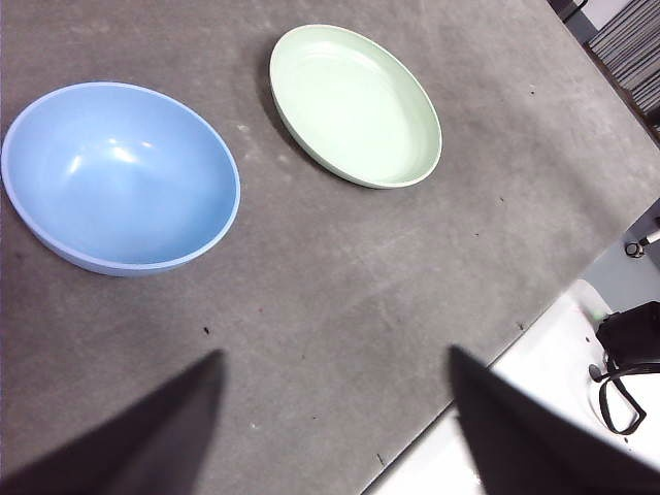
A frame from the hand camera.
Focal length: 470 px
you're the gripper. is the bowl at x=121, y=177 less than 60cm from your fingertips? Yes.
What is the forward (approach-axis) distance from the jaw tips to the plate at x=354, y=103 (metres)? Roughly 0.418m.
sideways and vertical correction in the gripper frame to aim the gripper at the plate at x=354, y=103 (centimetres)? 1.7cm right / 4.0cm up.
